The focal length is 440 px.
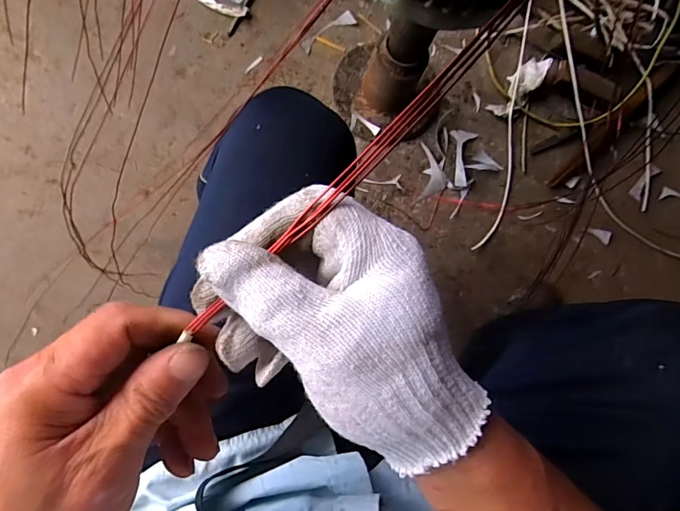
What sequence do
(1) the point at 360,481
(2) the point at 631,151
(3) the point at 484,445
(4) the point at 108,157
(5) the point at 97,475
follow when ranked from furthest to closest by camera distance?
(2) the point at 631,151
(4) the point at 108,157
(1) the point at 360,481
(3) the point at 484,445
(5) the point at 97,475

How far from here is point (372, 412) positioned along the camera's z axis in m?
0.170

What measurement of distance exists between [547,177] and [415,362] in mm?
849

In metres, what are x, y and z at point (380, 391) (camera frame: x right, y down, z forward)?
(0.015, 0.052, 0.169)

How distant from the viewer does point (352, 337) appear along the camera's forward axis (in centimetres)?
16.6

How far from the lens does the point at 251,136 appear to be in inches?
13.62

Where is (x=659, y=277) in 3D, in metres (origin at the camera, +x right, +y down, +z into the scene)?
(0.647, 0.045, 0.896)

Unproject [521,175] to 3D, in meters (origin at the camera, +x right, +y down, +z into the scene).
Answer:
(0.367, -0.161, 0.894)

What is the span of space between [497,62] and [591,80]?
7.77 inches

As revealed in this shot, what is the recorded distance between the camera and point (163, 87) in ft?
2.679

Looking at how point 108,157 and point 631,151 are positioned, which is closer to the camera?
point 108,157

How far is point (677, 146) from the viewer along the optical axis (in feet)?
3.204

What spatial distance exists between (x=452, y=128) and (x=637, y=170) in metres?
0.401

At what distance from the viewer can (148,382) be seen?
18.1 centimetres

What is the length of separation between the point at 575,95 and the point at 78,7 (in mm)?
975

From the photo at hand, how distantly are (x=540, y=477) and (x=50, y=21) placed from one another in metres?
1.017

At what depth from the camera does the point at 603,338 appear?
401 mm

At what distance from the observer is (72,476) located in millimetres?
160

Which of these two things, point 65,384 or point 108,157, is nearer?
point 65,384

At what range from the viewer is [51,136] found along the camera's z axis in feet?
2.573

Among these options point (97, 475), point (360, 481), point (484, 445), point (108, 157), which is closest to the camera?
point (97, 475)

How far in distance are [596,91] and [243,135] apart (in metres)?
0.863

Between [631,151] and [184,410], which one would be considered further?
[631,151]
